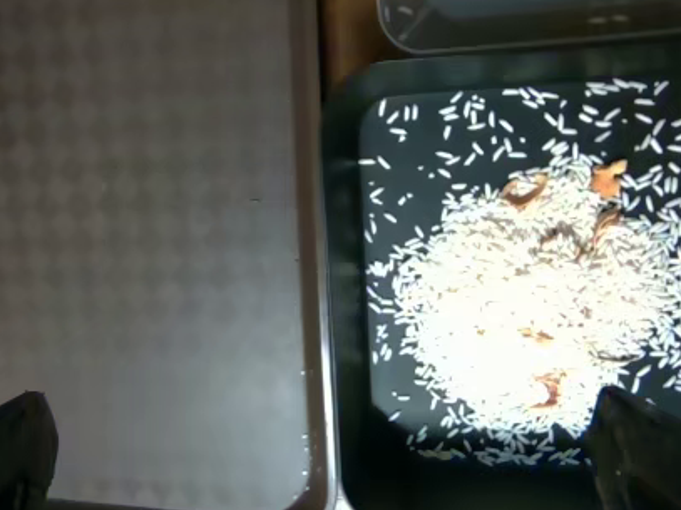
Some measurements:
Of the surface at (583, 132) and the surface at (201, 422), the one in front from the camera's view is the surface at (583, 132).
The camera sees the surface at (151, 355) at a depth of twenty-seven centimetres.
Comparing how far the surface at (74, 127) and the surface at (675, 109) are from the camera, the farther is the surface at (74, 127).
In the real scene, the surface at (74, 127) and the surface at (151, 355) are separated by twelve centimetres, point to point.
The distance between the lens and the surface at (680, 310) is twenty-three centimetres.
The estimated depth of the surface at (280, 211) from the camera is twenty-four centimetres.
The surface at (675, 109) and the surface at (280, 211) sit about sixteen centimetres from each other.
